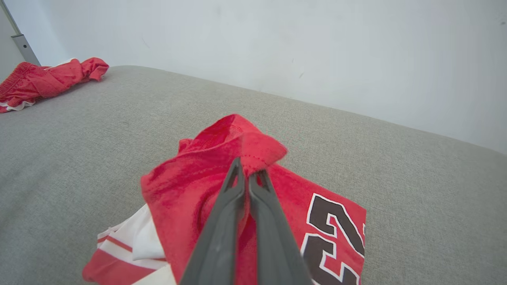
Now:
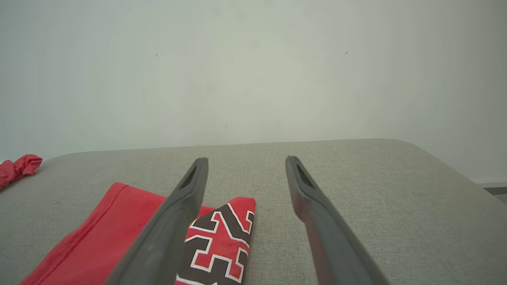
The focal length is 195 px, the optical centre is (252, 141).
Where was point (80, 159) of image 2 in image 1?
[145, 75]
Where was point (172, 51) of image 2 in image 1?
out of view
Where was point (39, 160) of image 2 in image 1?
[106, 66]
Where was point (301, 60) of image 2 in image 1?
[434, 16]
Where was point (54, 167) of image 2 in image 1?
[120, 78]
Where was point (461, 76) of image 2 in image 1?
out of view
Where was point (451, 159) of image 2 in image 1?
out of view
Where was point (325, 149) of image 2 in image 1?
[431, 145]
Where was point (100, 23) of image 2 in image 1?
out of view
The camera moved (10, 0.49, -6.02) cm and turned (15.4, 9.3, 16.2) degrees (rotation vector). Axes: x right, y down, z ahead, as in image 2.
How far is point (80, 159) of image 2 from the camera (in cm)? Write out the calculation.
Same point in image 1: (145, 75)
Lens distortion: too large to triangulate
Depth ≈ 50.9 cm
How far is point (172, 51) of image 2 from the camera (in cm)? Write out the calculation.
Same point in image 1: out of view, so can't triangulate
Depth ≈ 59.1 cm
